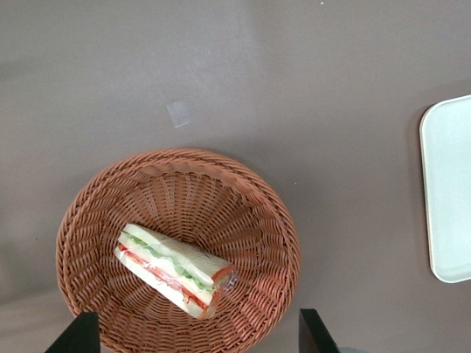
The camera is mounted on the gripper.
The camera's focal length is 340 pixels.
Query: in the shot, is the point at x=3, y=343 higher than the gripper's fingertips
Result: No.
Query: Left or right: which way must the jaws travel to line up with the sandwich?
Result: Easy: left.
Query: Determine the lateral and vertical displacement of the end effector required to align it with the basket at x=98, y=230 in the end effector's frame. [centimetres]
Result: The gripper should go 14.7 cm left and 4.4 cm down.
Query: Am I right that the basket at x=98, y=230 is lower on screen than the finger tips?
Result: No.
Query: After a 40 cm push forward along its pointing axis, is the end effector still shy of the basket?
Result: No.
